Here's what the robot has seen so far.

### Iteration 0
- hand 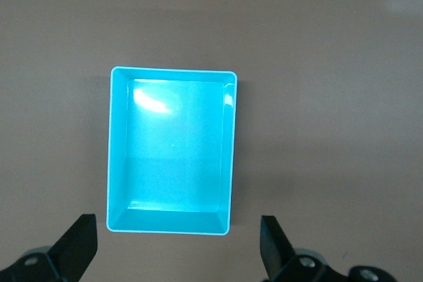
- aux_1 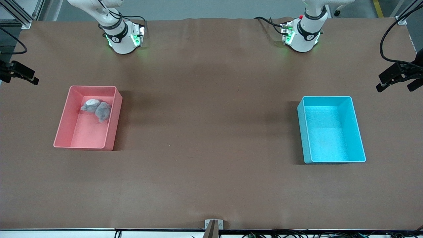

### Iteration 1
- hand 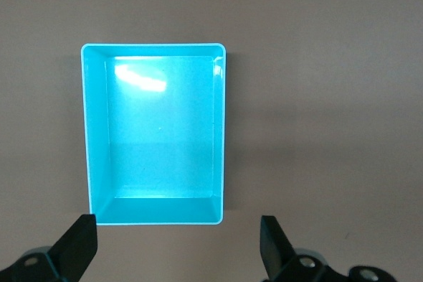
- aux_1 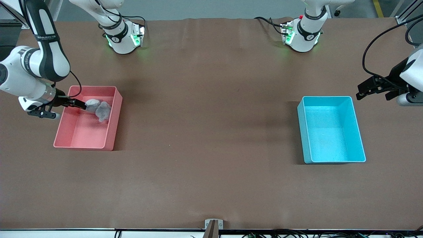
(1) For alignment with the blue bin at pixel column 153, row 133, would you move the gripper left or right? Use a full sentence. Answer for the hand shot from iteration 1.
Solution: The lateral correction needed for the blue bin at pixel column 153, row 133 is to the left.
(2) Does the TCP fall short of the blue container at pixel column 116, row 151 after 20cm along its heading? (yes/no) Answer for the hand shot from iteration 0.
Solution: Yes.
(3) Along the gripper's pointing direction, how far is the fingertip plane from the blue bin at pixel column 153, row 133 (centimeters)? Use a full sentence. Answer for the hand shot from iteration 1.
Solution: Measured along the approach axis, the fingertips are short of the blue bin at pixel column 153, row 133 by 42.2cm.
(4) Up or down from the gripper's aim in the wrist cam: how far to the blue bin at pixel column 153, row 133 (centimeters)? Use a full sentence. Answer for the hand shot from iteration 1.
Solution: In tool coordinates, the vertical delta from the gripper's pointing axis to the blue bin at pixel column 153, row 133 is 1.0cm up.
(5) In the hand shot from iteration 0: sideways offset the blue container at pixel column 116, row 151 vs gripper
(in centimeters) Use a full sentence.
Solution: For the fingers to line up with the blue container at pixel column 116, row 151, the hand should shift 15.3cm to the left.
